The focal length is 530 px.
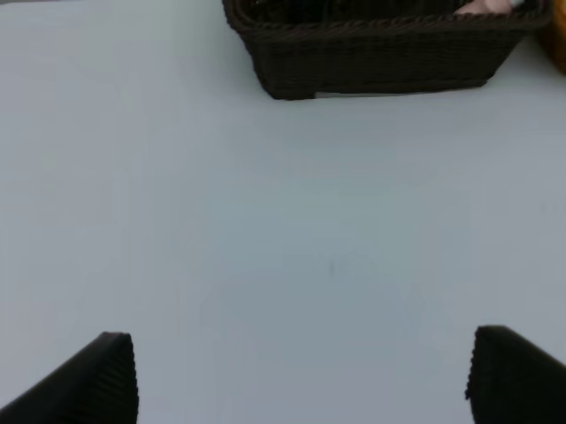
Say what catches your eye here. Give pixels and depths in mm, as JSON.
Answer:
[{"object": "dark basket", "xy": [380, 58], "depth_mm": 487}]

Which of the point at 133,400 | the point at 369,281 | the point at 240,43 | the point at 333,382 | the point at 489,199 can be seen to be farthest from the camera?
the point at 240,43

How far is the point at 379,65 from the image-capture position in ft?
1.628

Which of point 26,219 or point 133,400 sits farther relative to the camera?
point 26,219

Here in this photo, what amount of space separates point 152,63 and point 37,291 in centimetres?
26.4

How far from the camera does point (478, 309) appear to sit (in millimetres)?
415

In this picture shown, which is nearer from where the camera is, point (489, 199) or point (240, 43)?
point (489, 199)

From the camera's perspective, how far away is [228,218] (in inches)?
17.83

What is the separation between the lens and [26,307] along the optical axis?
1.320 ft

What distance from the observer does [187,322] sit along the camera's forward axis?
40.0cm

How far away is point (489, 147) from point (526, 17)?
4.58 inches

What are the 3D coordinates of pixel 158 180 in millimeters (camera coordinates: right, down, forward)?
(-113, -31, 473)

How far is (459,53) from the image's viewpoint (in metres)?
0.491

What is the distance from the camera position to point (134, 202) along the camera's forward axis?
0.459 meters

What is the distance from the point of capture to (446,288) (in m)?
0.424

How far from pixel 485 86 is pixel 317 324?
31.9cm

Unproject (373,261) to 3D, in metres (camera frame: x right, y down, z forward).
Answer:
(0.070, 0.037, 0.436)

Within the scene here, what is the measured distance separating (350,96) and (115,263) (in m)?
0.278
